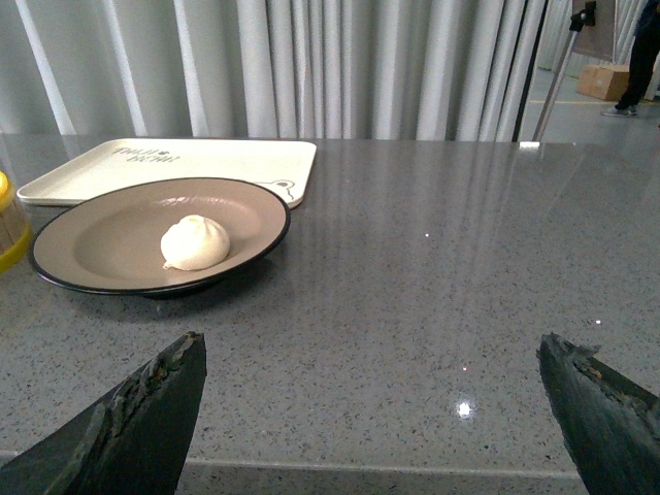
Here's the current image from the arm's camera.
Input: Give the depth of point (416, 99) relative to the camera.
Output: 0.783 metres
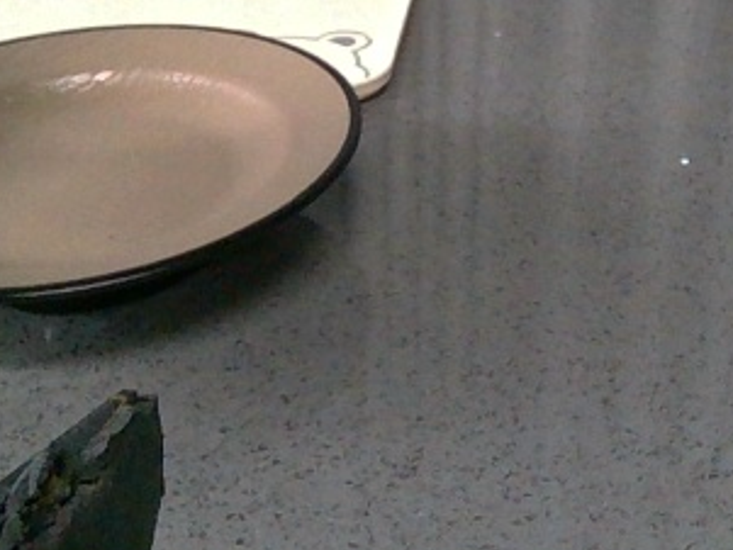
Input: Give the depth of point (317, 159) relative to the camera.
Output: 0.375 metres
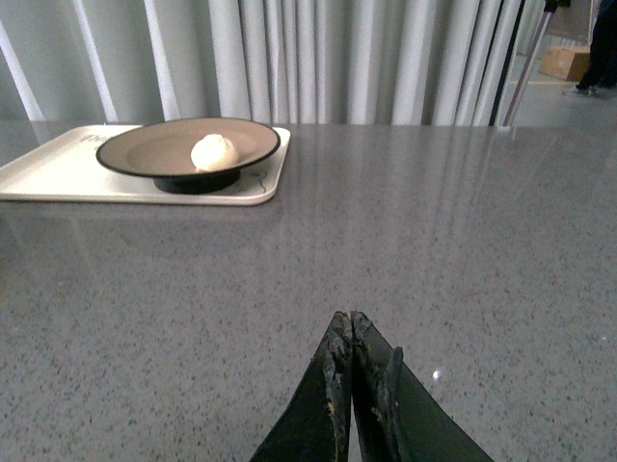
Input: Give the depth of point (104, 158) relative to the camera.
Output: 0.444 metres
